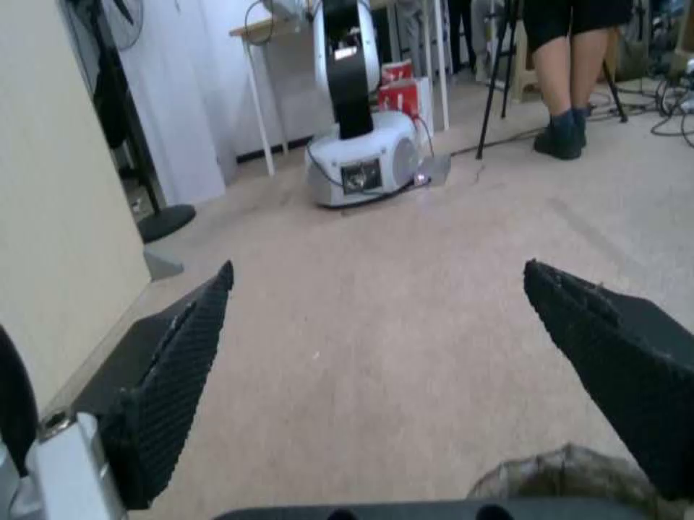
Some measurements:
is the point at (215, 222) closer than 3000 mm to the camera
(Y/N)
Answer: Y
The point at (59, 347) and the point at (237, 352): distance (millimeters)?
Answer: Just about 506 mm.
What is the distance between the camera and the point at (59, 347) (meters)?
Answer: Somewhere near 0.995 m.
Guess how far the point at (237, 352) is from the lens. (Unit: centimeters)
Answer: 100.6 cm or so.
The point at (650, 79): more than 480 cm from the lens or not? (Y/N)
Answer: N
